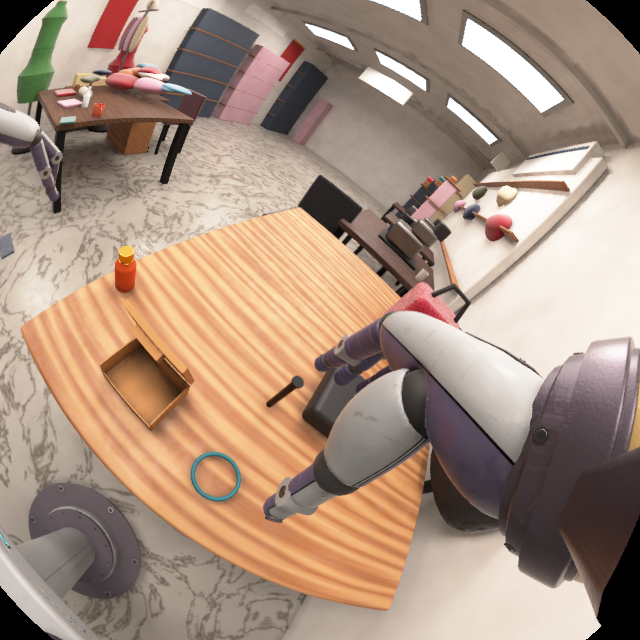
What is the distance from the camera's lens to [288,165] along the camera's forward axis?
451.4 cm

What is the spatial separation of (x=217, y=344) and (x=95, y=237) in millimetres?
1607

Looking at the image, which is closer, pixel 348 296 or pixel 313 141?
pixel 348 296

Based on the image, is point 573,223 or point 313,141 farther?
point 313,141

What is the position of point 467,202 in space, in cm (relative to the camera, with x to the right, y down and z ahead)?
(299.9, -238.9, 410.3)

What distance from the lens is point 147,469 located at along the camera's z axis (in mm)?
342

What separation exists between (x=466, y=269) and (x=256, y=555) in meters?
2.56

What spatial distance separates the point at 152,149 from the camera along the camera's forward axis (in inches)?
86.78

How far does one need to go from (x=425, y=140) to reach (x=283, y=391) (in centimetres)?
846.1

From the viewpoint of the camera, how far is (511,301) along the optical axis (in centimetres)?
135.3

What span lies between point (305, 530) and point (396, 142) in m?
8.72

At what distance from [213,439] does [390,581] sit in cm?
64.6

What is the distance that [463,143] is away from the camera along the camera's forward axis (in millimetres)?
5034

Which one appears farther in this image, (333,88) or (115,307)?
(333,88)

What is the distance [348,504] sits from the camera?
0.53m

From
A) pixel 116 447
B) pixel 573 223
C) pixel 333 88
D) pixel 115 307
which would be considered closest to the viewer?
pixel 116 447

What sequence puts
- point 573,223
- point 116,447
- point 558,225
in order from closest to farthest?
point 116,447, point 573,223, point 558,225

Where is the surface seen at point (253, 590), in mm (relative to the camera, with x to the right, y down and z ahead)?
(-314, 1278, 653)

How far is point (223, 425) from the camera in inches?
19.61

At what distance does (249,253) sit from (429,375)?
92.4 centimetres

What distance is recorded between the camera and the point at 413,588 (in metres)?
0.49

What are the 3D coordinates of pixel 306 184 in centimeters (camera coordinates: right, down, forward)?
(-25.6, -256.6, 427.5)

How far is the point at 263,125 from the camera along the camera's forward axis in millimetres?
6056
